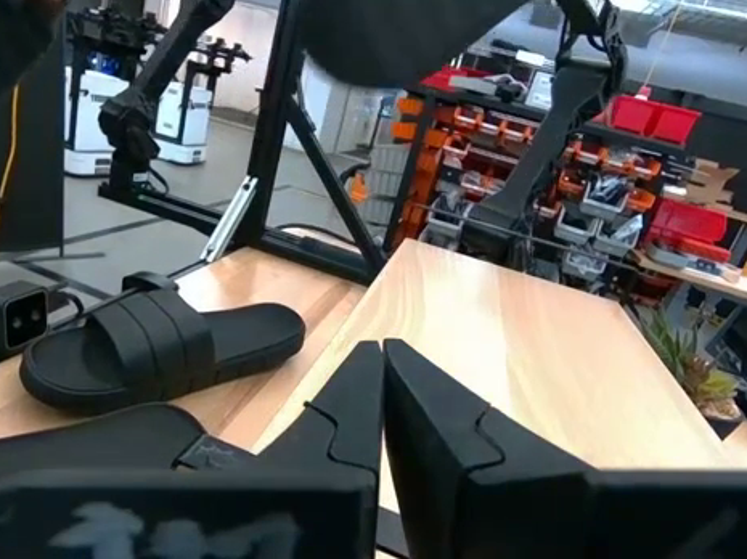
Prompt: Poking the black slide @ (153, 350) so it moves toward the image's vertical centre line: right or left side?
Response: Left.

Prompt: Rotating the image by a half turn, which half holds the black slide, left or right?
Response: Right.

